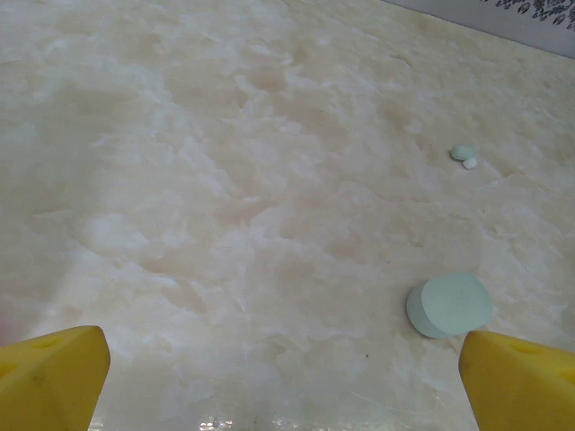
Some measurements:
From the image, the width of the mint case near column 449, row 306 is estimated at four centimetres.
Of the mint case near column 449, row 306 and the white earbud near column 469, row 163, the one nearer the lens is the mint case.
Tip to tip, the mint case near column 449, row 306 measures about six centimetres.
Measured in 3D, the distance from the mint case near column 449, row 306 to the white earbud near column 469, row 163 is seventeen centimetres.
